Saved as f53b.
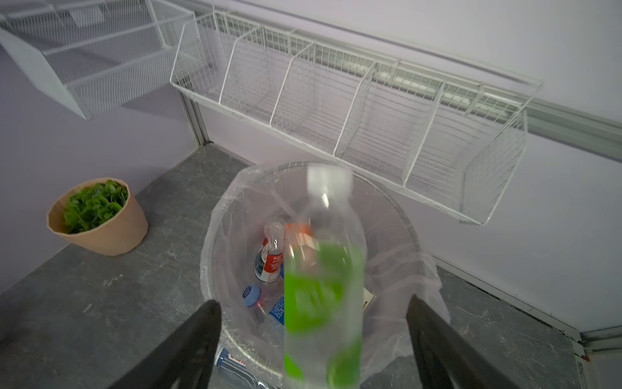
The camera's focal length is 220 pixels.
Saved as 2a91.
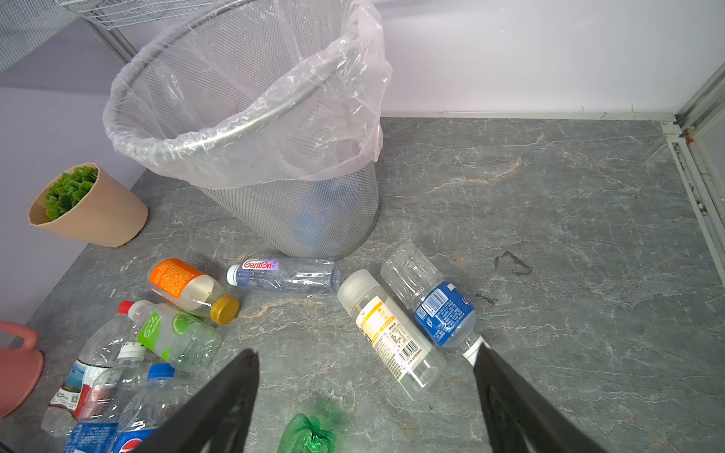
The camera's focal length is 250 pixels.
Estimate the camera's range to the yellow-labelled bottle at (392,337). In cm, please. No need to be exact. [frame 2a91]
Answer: About 30 centimeters.
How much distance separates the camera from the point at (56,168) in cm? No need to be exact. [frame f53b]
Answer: About 49 centimeters.
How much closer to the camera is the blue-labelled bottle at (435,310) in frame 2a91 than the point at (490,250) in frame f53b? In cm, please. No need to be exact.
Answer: 20 centimeters.
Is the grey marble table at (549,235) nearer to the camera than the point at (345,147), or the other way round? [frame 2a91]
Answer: The point at (345,147).
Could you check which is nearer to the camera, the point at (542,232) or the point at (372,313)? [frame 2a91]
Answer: The point at (372,313).
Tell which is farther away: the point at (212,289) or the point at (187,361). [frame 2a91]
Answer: The point at (212,289).
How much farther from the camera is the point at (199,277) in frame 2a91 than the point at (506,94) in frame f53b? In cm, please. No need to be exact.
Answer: 10 centimeters.
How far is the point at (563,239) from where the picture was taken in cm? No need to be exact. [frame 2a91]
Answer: About 38 centimeters.
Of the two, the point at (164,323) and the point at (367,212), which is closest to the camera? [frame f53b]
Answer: The point at (367,212).
